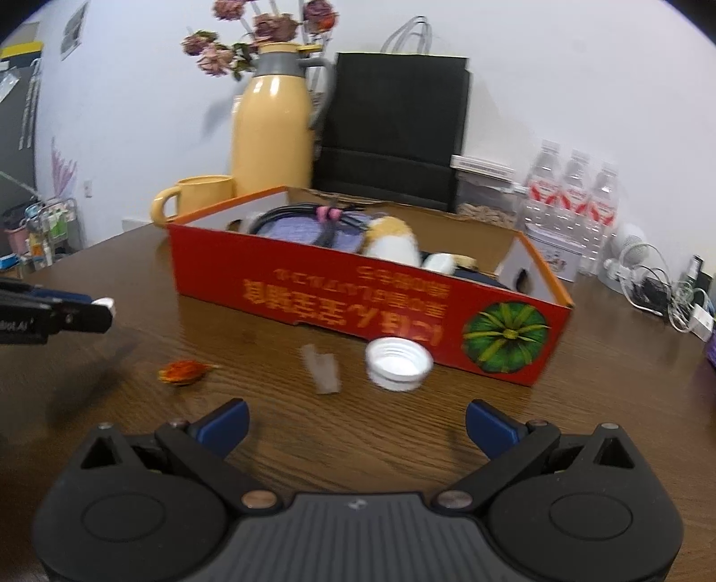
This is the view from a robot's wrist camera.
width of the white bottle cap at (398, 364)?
I'd put it at 4.3 cm.

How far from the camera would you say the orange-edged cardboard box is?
The orange-edged cardboard box sits about 21.1 cm away.

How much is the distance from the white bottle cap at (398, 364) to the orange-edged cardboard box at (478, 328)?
Roughly 5.9 cm in a straight line.

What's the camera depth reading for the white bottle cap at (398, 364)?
About 20.8 cm from the camera.

